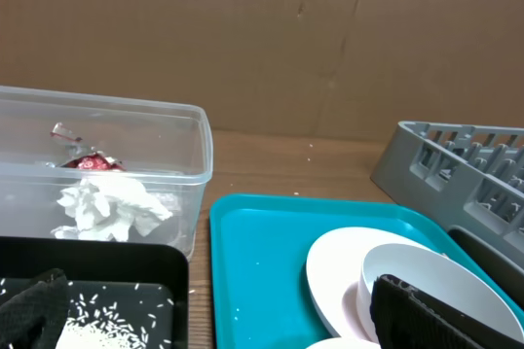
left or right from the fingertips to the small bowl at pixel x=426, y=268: right
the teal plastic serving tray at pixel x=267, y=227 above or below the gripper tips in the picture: above
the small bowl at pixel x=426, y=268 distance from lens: 30.5 cm
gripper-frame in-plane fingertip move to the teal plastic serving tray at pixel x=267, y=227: right 5.4 cm / down 15.2 cm
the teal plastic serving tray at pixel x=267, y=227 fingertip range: 29.3 cm
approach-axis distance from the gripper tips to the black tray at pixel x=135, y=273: 14.3 cm
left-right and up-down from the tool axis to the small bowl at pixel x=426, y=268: right 19.9 cm / down 14.4 cm
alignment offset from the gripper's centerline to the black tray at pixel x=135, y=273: left 7.7 cm / down 13.0 cm
